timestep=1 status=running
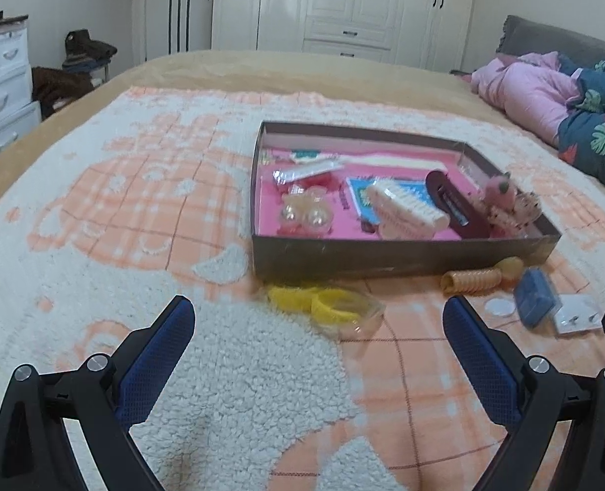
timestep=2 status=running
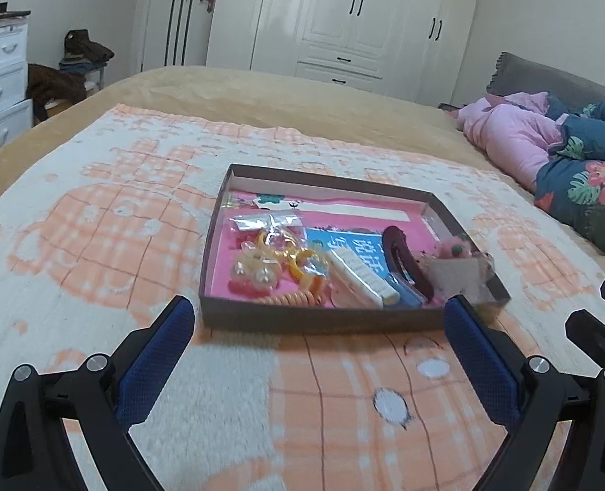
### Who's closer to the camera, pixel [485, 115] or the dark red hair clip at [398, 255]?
dark red hair clip at [398, 255]

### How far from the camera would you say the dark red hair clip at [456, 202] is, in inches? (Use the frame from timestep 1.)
11

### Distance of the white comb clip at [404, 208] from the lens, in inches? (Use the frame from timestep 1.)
9

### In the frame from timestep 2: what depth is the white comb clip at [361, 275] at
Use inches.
10

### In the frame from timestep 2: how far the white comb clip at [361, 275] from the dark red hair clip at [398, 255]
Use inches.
4

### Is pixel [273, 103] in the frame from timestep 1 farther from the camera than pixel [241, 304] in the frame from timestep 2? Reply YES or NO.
YES

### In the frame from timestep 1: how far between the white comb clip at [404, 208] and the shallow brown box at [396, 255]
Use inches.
2

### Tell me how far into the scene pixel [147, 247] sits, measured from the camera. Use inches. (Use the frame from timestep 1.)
9

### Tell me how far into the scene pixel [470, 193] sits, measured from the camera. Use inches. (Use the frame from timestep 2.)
23

